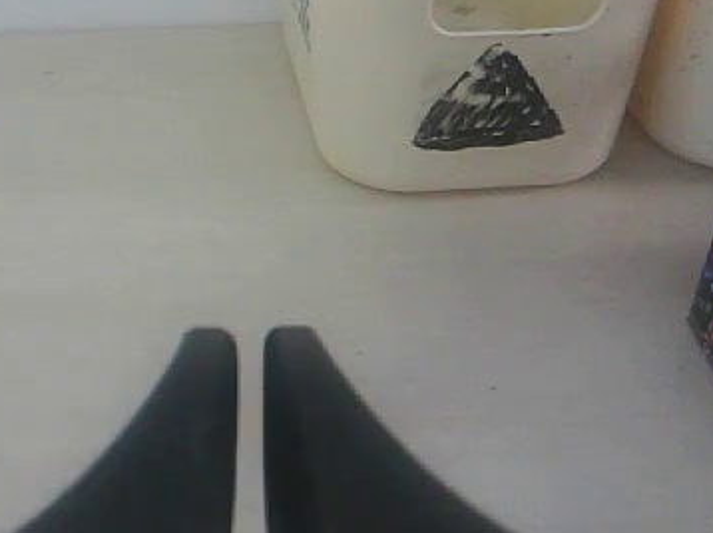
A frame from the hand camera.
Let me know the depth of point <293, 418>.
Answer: 95 mm
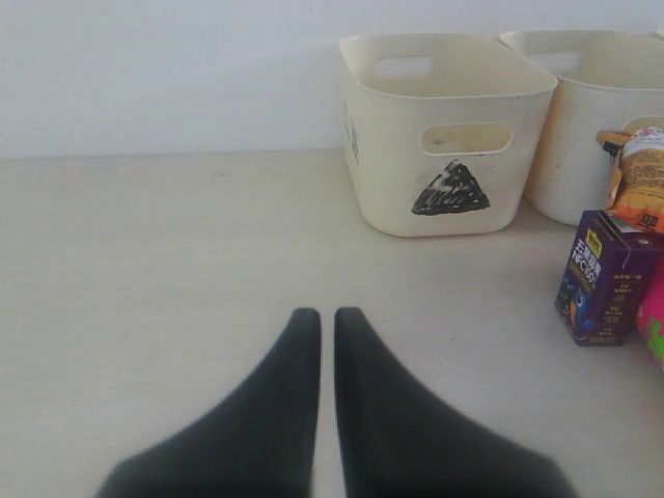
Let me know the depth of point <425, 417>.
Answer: 70 mm
